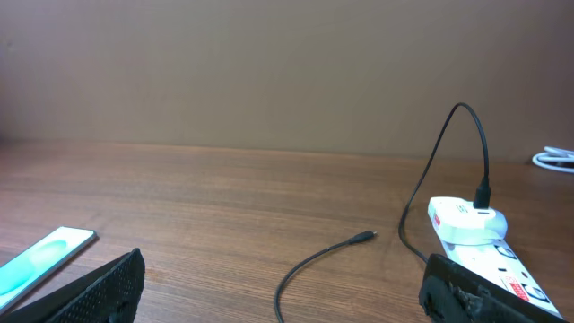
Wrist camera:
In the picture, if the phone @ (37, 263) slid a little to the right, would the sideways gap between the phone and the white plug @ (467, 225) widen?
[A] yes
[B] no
B
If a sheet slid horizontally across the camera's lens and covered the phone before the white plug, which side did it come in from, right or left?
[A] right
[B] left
B
